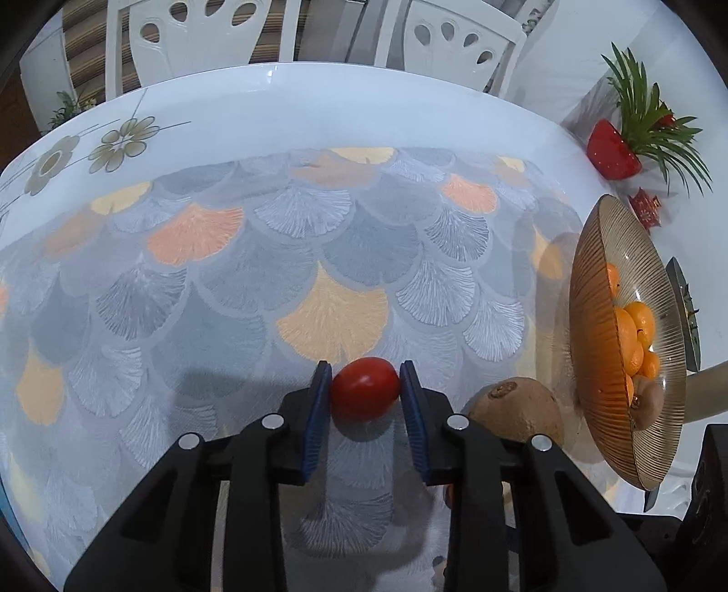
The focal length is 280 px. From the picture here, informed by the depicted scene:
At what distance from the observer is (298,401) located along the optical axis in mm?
90

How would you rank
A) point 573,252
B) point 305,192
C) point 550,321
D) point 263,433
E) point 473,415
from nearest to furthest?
point 263,433 → point 473,415 → point 305,192 → point 550,321 → point 573,252

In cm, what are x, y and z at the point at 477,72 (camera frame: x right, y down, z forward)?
(26.2, -52.7, 45.0)

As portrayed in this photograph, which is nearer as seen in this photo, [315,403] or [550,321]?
[315,403]

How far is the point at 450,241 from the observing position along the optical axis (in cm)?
17.3

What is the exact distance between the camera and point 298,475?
62 mm

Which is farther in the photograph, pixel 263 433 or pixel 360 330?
pixel 360 330

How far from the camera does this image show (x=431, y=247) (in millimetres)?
167

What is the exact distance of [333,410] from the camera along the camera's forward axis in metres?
0.122

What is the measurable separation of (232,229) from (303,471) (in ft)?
0.400

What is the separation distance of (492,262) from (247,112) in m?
0.235

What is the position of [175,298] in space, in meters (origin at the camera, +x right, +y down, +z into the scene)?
(-0.090, -0.001, 0.113)

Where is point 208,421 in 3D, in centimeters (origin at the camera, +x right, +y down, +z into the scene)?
(-6.9, 5.4, 10.3)

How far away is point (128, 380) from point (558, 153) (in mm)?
608

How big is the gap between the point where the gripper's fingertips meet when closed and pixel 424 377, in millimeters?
33

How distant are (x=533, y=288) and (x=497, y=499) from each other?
0.180 meters

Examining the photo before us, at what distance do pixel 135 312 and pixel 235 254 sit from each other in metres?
0.061

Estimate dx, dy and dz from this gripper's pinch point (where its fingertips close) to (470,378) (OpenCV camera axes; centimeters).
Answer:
(6.1, 0.9, 1.7)

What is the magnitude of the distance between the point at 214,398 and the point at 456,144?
292 millimetres

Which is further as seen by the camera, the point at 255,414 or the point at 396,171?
the point at 396,171

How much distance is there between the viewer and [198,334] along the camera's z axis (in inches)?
4.42

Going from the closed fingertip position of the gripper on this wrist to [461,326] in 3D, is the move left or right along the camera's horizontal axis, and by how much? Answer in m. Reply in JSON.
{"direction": "right", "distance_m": 0.057}

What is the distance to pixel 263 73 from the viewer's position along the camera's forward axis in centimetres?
21.9

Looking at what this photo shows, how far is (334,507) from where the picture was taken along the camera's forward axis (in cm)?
10.6

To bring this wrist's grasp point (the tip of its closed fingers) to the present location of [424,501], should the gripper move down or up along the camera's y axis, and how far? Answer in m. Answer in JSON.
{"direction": "down", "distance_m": 0.070}

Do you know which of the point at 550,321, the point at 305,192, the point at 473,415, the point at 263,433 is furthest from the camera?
the point at 550,321

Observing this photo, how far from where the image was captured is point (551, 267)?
203 mm
